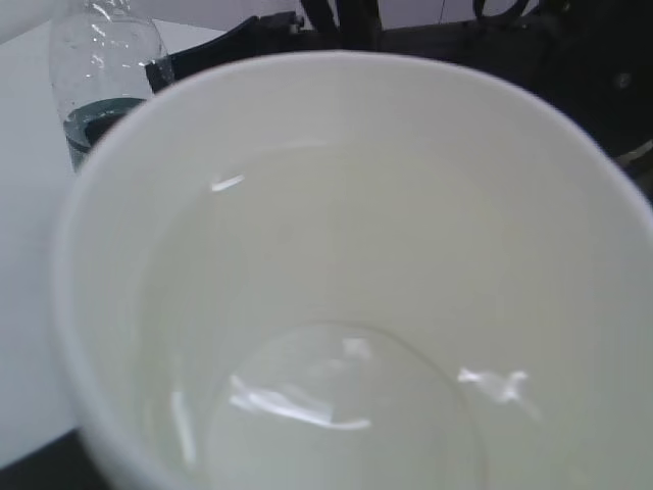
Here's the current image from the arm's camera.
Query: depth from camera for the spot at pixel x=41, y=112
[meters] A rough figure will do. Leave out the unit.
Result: 0.41
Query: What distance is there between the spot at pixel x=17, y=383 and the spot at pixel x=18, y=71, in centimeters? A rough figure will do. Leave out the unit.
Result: 34
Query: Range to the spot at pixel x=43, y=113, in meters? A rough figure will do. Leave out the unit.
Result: 0.41
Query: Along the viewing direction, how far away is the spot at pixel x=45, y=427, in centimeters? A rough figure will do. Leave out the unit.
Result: 22
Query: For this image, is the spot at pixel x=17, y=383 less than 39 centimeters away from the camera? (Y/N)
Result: Y
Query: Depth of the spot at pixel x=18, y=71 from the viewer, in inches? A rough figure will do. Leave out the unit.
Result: 18
